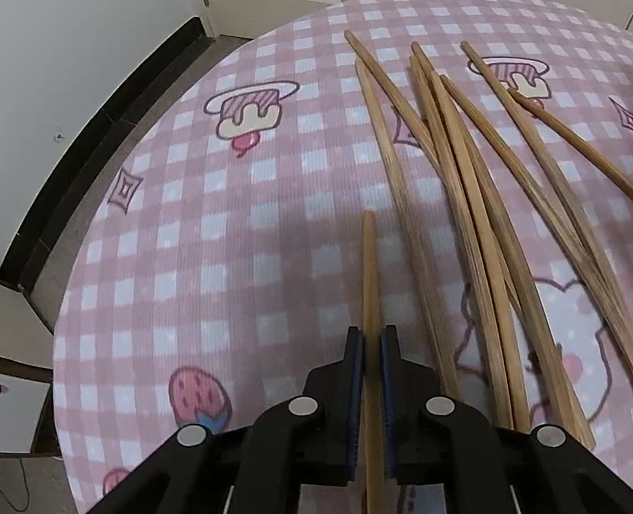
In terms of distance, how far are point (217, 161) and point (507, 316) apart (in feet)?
0.483

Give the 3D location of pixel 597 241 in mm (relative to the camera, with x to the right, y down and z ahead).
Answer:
(123, -6, 123)

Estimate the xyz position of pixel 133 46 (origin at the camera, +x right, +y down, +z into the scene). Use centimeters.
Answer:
(-77.1, -81.7, 112.0)

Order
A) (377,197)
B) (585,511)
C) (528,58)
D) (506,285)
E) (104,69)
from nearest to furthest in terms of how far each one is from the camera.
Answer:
(585,511)
(506,285)
(377,197)
(528,58)
(104,69)

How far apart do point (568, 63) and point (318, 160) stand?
0.178 meters

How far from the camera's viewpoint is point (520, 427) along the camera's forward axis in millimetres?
103

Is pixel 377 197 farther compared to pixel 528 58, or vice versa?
pixel 528 58

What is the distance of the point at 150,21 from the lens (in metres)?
1.107

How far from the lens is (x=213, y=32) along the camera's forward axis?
135.0 cm

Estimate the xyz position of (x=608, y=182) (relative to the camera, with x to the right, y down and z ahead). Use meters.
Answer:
(0.144, -0.038, 0.133)

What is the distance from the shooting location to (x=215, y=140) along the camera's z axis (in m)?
0.175

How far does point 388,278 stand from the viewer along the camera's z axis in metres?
0.135

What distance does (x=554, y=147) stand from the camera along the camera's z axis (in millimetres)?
144

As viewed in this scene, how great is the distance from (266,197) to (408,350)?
0.088m

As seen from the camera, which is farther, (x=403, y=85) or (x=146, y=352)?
(x=403, y=85)

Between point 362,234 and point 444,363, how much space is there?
0.059 meters

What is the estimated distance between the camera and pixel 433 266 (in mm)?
133

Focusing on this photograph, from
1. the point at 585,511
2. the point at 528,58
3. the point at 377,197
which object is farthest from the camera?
the point at 528,58

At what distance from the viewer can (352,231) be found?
14.4 centimetres

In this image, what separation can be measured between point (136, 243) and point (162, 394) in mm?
72

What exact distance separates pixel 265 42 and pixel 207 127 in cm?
7.8

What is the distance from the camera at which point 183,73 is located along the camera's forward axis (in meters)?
1.305

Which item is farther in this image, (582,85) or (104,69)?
(104,69)
